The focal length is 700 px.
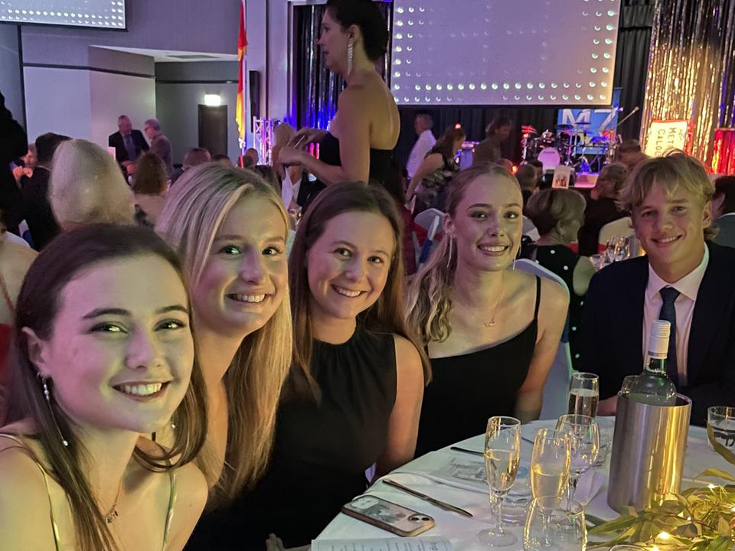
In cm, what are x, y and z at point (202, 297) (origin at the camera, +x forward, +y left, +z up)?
(164, 38, -5)

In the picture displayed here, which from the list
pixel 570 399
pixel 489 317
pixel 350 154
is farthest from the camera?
pixel 350 154

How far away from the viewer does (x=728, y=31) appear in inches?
385

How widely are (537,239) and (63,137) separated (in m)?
3.52

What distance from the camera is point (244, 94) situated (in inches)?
478

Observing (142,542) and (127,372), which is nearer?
(127,372)

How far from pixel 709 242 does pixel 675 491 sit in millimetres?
1296

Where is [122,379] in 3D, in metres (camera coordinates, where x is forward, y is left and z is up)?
(1.14, 0.39, -0.17)

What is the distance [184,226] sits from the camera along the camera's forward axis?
1.63 meters

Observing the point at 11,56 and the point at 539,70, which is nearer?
the point at 539,70

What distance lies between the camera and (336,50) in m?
2.75

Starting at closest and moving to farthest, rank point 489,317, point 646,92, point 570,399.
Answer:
point 570,399, point 489,317, point 646,92

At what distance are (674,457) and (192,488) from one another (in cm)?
99

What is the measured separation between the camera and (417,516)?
1422 millimetres

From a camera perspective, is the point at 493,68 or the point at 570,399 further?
the point at 493,68

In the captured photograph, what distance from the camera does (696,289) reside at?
7.56 ft

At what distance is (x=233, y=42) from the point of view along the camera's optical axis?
1264 cm

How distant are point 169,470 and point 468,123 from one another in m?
11.1

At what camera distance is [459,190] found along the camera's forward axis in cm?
242

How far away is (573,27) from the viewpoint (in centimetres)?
650

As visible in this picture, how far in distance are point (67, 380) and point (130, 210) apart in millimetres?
2245

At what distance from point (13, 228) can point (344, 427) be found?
3.47 meters

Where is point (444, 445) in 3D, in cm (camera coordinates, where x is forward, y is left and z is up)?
(227, -25, -55)
